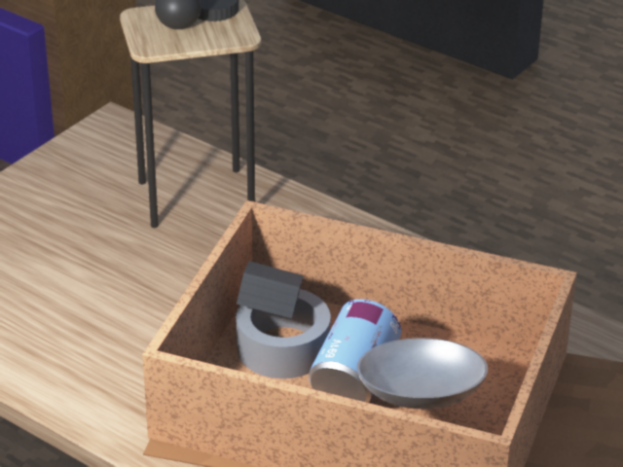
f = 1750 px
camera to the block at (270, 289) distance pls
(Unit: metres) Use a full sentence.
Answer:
The distance from the camera to the block at (270, 289) is 1.99 m.
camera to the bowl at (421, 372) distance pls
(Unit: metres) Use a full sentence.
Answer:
The distance from the camera to the bowl at (421, 372) is 1.93 m.
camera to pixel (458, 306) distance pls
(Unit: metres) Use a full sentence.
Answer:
The distance from the camera to pixel (458, 306) is 2.04 m.
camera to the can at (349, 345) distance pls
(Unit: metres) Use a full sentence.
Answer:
The distance from the camera to the can at (349, 345) is 1.92 m.
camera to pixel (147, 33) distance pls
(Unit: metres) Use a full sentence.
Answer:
The distance from the camera to pixel (147, 33) is 2.12 m.
